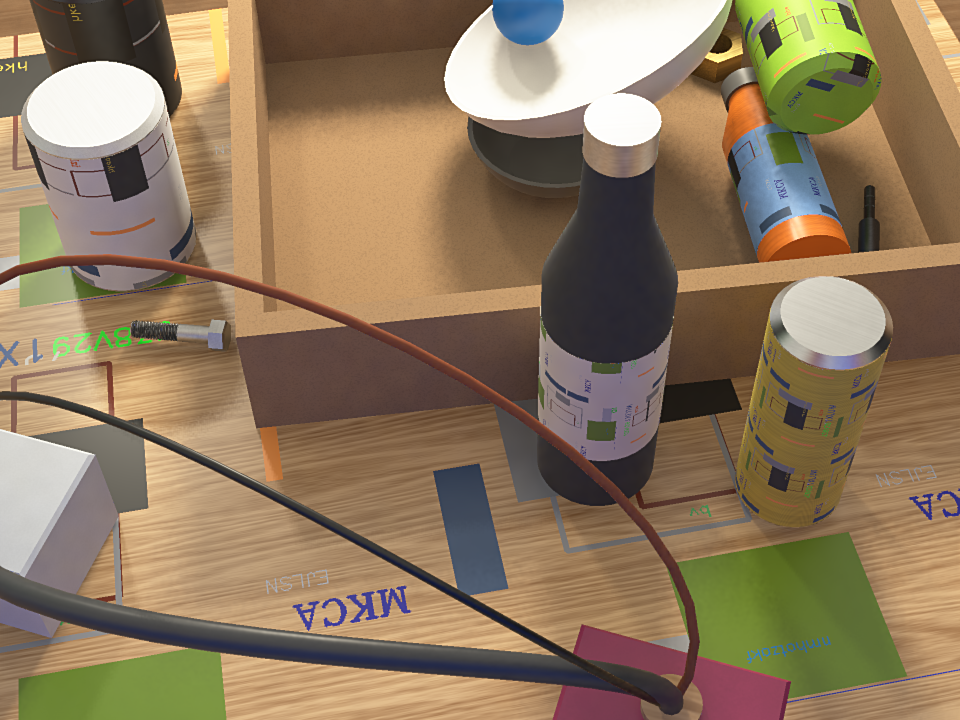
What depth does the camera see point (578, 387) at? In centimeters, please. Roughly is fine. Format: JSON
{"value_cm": 67}
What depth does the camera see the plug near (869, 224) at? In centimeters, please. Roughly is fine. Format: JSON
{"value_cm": 84}
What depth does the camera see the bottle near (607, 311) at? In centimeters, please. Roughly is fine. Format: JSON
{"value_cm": 63}
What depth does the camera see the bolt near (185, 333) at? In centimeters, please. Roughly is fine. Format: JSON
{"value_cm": 80}
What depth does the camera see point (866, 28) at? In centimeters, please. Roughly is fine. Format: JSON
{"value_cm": 91}
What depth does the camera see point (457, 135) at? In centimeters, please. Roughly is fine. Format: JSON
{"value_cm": 90}
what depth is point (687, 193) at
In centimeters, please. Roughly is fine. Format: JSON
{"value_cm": 87}
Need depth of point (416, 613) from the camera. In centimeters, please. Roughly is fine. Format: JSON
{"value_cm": 70}
